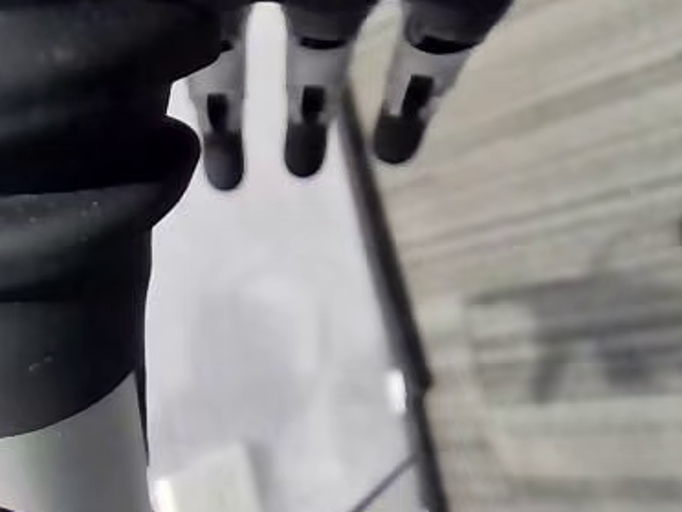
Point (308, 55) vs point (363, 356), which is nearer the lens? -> point (308, 55)
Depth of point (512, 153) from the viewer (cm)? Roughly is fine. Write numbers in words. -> fifty-nine centimetres
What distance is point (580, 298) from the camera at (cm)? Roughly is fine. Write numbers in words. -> fifty-seven centimetres
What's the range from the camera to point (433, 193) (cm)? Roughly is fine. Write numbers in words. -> sixty-three centimetres
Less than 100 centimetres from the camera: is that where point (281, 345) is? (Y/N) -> Y
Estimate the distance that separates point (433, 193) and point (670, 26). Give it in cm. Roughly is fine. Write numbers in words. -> twenty-five centimetres
